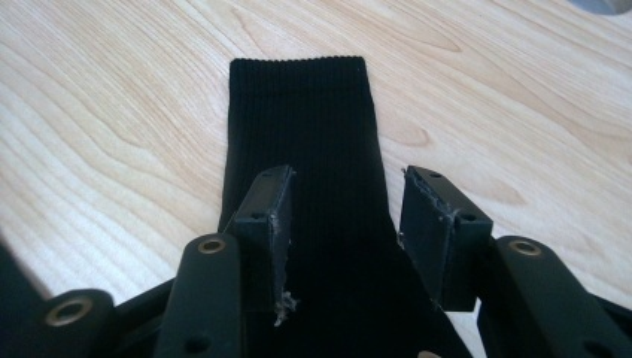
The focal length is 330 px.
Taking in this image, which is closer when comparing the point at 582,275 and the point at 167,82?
the point at 582,275

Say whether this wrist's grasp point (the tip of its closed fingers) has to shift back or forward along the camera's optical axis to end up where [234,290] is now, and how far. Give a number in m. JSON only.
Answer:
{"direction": "back", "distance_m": 0.057}

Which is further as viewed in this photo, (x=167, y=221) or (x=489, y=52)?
(x=489, y=52)

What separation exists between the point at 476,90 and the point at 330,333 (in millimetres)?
147

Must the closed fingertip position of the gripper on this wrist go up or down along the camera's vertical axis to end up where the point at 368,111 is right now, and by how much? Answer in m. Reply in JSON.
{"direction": "up", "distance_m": 0.041}

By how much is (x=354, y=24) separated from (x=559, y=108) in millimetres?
123

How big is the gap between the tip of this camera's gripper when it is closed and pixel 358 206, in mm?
27

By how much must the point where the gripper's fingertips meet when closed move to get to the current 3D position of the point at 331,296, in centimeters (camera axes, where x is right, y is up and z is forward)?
(-0.3, -3.6, 0.4)

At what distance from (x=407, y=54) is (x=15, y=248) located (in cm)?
21.4

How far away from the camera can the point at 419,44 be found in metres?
0.188

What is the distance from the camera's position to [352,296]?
11.7 centimetres

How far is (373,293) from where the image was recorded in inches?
4.61

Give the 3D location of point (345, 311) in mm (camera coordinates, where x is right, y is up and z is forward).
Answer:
(10, -46, 113)

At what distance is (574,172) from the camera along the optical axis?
15.8 cm

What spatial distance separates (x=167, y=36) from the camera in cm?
18.7

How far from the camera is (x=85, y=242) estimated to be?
0.141 m

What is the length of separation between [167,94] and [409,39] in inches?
5.50

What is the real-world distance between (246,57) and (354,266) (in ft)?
0.423

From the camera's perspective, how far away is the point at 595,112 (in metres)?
0.172

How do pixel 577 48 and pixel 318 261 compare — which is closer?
pixel 318 261

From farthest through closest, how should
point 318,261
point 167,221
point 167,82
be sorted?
point 167,82, point 167,221, point 318,261

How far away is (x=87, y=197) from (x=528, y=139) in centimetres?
21.7

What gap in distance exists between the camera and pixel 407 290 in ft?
0.384

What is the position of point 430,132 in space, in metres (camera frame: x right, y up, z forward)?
(0.059, 0.024, 0.165)

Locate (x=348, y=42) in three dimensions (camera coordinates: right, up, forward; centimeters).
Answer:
(1.9, 7.9, 18.8)

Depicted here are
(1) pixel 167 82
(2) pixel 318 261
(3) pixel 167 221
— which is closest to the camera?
(2) pixel 318 261

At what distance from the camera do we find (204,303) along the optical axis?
5.3cm
